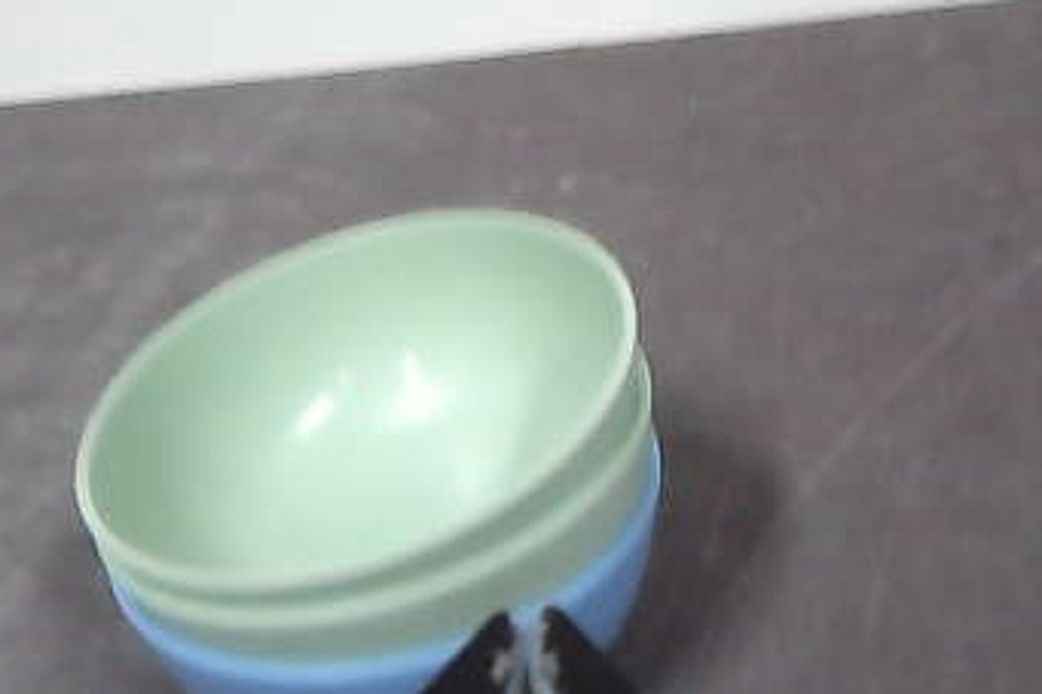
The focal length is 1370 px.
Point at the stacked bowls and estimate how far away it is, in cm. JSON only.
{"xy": [368, 481], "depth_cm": 39.3}
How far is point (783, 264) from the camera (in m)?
0.519
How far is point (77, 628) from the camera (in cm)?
40.0
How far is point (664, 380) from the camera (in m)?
0.463
